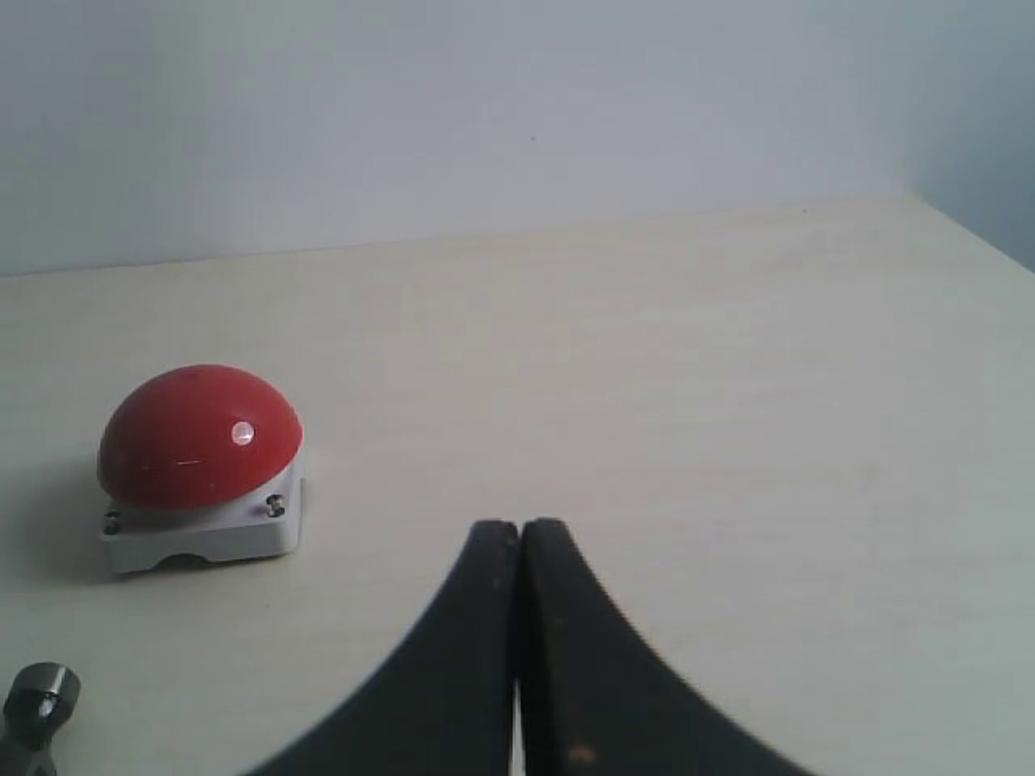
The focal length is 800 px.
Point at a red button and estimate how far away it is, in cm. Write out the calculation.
Location: (199, 434)
Edges: (188, 366), (210, 562)
Size in pixels = √((210 - 188)² + (562 - 366)²) = 197 px
Actual size ≈ 9.2 cm
Depth = focal length · actual size / size in pixels = 800 · 9.2 / 197 = 37.4 cm
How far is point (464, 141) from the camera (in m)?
0.653
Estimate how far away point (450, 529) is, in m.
0.395
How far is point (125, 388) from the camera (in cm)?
51.2
